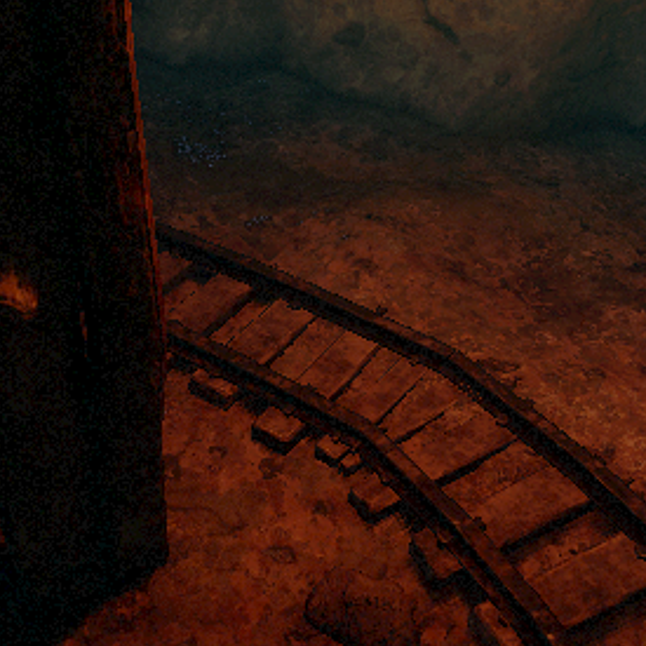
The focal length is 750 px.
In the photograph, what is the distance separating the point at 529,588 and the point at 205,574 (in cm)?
123

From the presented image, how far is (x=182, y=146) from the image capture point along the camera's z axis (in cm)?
583

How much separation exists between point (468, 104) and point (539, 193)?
1.23 metres

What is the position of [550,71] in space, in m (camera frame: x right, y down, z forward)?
(1.77, -1.95, 6.06)

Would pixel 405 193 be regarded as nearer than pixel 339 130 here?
Yes

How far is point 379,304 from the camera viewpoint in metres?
4.22

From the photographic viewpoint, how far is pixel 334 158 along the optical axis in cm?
591

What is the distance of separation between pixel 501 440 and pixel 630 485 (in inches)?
23.6

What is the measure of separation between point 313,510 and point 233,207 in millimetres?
2657

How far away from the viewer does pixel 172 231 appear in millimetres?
4461

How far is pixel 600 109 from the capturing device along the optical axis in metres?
6.55

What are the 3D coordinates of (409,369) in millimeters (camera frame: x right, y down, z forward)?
(434, 244, 3826)

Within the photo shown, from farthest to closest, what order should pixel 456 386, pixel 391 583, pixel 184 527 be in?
pixel 456 386
pixel 184 527
pixel 391 583

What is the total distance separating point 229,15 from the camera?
6814mm

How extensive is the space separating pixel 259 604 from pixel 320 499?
1.85 ft

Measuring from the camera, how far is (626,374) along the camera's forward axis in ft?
12.7

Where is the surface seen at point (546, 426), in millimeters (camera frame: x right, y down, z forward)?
(1014, 478, 3470)

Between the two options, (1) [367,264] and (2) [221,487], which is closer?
(2) [221,487]

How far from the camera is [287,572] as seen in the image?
296cm

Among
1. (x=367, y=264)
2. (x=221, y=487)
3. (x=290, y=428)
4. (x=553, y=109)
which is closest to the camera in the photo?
(x=221, y=487)

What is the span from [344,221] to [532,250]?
1201 millimetres

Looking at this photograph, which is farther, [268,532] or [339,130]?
[339,130]

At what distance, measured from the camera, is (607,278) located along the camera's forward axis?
15.4 feet
